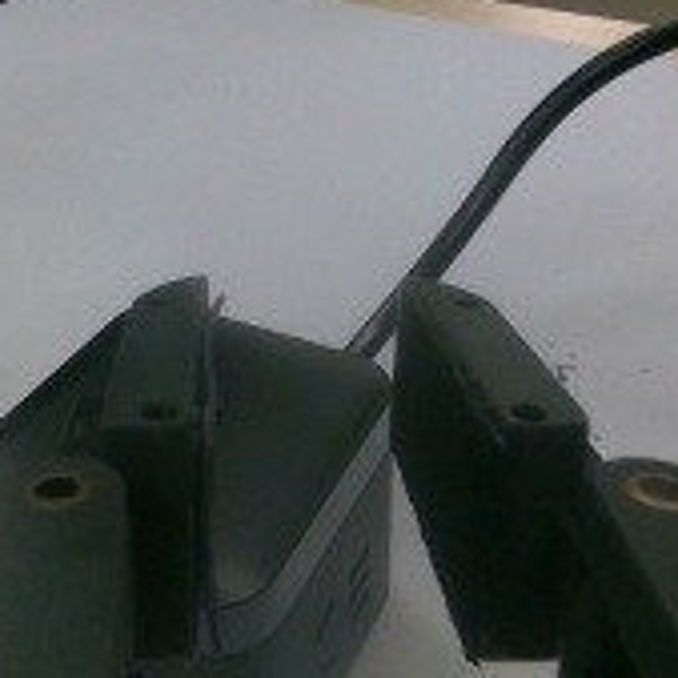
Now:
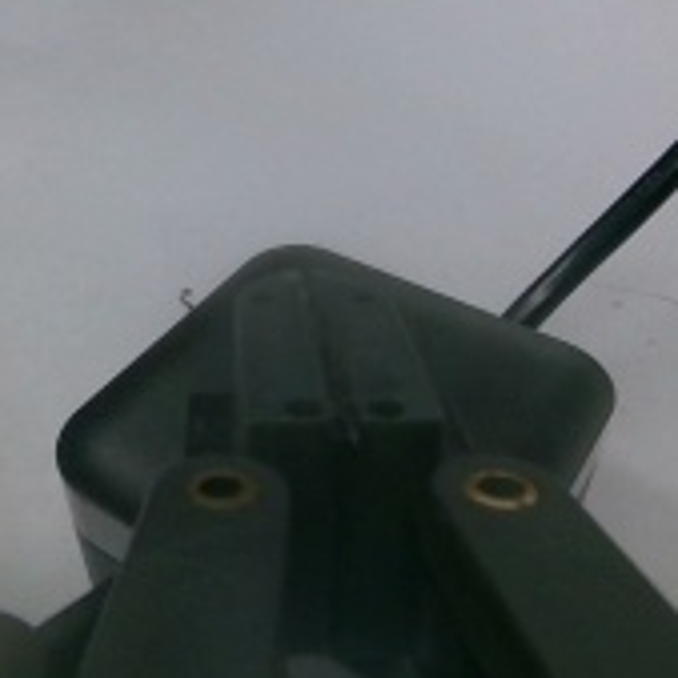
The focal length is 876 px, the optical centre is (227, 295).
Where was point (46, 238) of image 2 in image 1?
out of view
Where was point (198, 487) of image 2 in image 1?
on the gripper
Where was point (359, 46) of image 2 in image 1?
[241, 134]
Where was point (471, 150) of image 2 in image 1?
[337, 216]
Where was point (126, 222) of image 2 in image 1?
[39, 305]
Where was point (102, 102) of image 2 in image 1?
[16, 203]
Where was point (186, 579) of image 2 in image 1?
on the gripper
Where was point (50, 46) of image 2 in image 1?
out of view
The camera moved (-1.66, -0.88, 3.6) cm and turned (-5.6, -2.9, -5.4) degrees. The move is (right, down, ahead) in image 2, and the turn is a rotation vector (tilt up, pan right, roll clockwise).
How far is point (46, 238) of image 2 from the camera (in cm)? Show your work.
In image 1: out of view, so can't triangulate
Depth ≈ 24.7 cm
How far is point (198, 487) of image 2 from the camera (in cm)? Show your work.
In image 1: it moves with the camera, so can't triangulate
Depth ≈ 7.2 cm
